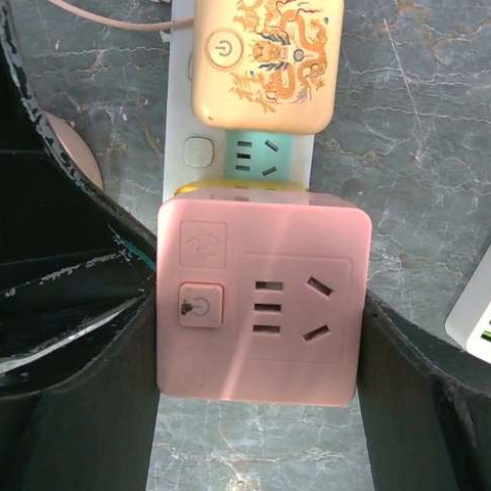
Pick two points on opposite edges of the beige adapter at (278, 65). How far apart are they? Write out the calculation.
Actual span ≈ 5.5 cm
Opposite edges: (192, 62), (336, 68)
Apparent span = sqrt((336 - 192)^2 + (68 - 62)^2) = 144 px
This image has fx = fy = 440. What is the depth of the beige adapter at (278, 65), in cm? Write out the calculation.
Distance from the camera = focal length * actual span / apparent span = 440 * 5.5 / 144 = 16.8 cm
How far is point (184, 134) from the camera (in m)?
0.23
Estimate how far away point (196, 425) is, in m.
0.30
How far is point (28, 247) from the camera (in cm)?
12.9
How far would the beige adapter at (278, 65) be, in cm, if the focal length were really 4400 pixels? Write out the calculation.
Distance from the camera = focal length * actual span / apparent span = 4400 * 5.5 / 144 = 168.1 cm
